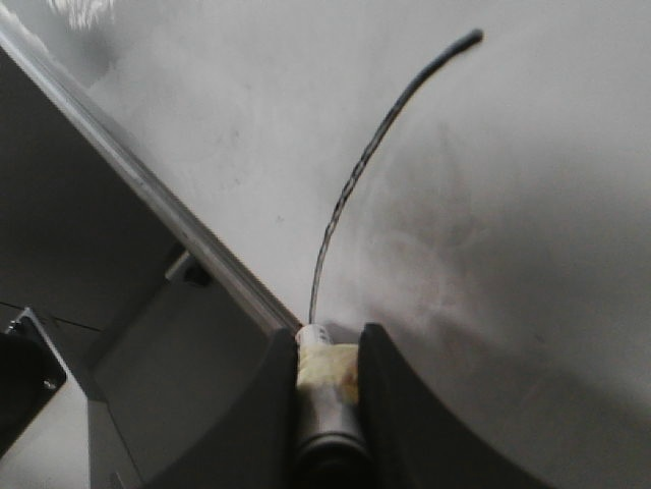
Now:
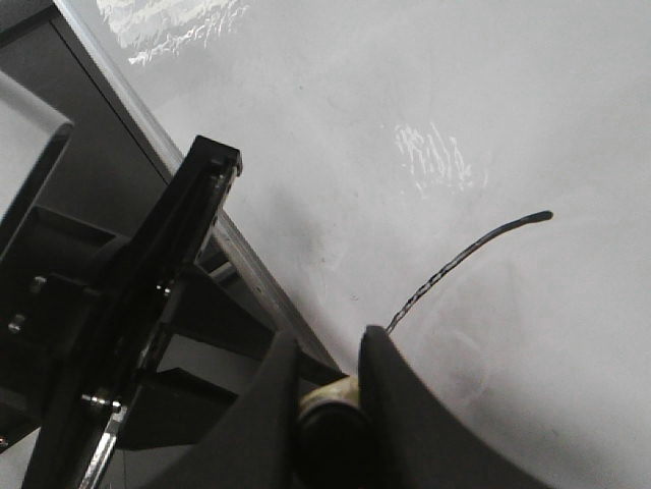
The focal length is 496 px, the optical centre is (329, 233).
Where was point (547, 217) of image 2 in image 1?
[477, 39]
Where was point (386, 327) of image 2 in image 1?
[319, 246]
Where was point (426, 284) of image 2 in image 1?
[350, 180]
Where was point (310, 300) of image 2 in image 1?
[236, 233]
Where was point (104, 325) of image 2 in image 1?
moved
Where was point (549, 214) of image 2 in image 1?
[479, 34]
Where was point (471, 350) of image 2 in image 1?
[418, 252]
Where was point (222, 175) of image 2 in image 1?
moved
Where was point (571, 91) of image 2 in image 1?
out of view
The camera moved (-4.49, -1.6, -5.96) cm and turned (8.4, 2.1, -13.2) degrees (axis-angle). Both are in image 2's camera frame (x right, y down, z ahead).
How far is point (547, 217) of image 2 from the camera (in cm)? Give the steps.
Same point in image 1: (477, 39)
Lens distortion: small
Without the rotation = (477, 39) rotated by (-8.4, -2.1, 13.2) degrees = (482, 154)
Shift in x = 482 − 547 = -65 px
Pixels from centre = 482 − 329 = 153 px
Depth = (focal length × move right − pixels from centre × move ahead) / shift = (496 × (-4.49) − 153 × (-5.96)) / (-65) = (-2227.04 − (-911.88)) / (-65) = -1315.16 / (-65) = 20.2 cm
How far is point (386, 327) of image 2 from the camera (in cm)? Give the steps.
Same point in image 1: (319, 246)
Lens distortion: small
Without the rotation = (319, 246) rotated by (-8.4, -2.1, 13.2) degrees = (289, 314)
Shift in x = 289 − 386 = -97 px
Pixels from centre = 289 − 329 = -40 px
Depth = (focal length × move right − pixels from centre × move ahead) / shift = (496 × (-4.49) − (-40) × (-5.96)) / (-97) = (-2227.04 − 238.4) / (-97) = -2465.44 / (-97) = 25.4 cm
